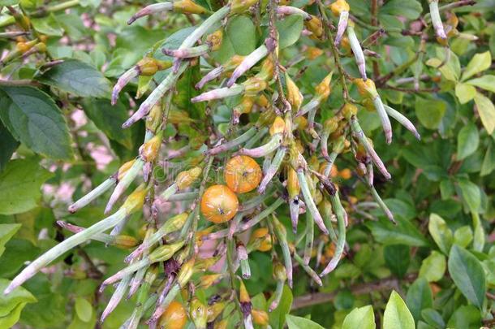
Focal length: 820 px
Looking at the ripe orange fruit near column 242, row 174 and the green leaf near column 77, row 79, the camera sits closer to the ripe orange fruit.
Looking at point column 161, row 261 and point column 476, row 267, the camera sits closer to point column 161, row 261.
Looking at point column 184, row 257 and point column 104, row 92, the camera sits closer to point column 184, row 257.
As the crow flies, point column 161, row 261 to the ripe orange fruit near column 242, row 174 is 0.03 meters.
